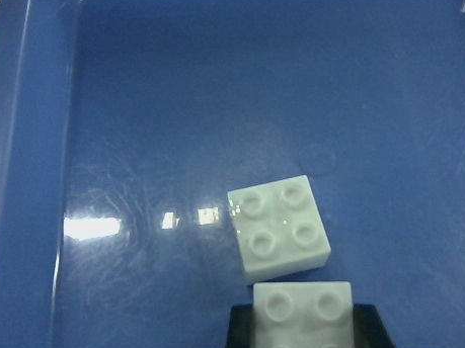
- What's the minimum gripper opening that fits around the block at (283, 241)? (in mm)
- 31 millimetres
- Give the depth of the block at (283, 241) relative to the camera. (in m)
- 0.171 metres
